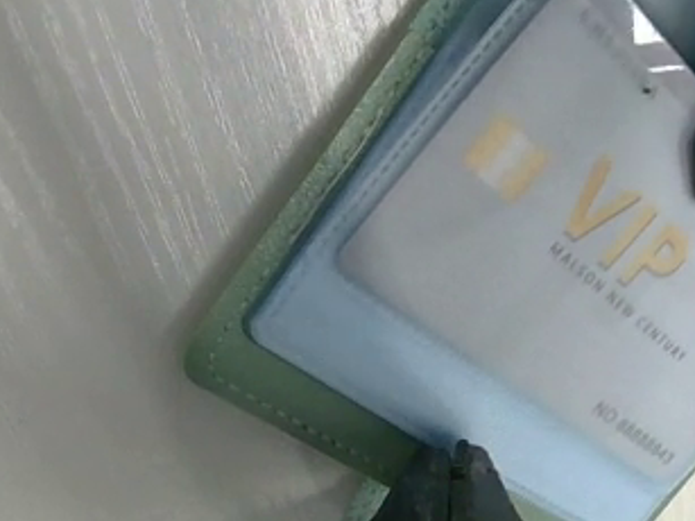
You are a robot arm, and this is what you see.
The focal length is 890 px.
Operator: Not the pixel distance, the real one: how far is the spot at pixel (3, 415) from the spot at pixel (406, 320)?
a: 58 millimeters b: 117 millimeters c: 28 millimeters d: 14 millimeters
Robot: a
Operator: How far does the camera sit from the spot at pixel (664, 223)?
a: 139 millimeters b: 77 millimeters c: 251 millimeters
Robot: a
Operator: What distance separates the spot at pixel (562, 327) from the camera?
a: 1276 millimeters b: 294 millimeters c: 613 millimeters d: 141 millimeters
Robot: d
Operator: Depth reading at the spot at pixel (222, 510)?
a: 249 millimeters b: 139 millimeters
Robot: b
